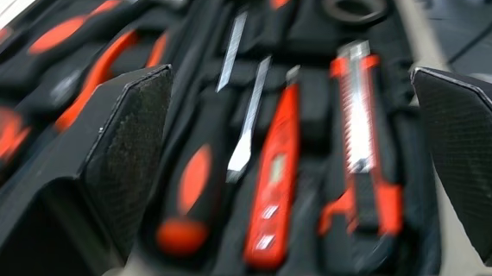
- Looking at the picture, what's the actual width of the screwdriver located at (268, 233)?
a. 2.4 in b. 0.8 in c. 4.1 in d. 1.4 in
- b
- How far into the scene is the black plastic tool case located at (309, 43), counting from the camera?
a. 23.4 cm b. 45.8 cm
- a
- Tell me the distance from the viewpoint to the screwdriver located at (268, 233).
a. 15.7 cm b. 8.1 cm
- a
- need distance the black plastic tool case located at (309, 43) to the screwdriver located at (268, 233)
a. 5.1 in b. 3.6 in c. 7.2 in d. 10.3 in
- a
